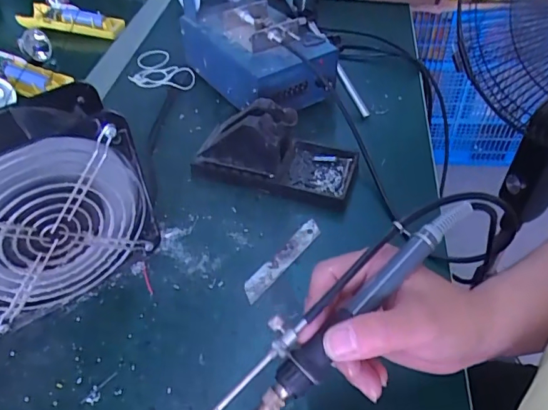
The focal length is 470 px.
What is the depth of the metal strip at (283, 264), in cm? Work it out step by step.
Opposite edges: (317, 224), (246, 296)
Real size ≈ 8.8 cm
Size in pixels = √((317 − 246)² + (296 − 224)²) = 101 px
Distance from the camera = focal length × real size ÷ size in pixels = 470 × 8.8 ÷ 101 = 41.0 cm
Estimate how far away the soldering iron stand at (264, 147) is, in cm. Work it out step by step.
Opposite edges: (211, 131), (356, 168)
Real size ≈ 14.8 cm
Size in pixels = √((356 − 211)² + (168 − 131)²) = 150 px
Distance from the camera = focal length × real size ÷ size in pixels = 470 × 14.8 ÷ 150 = 46.4 cm
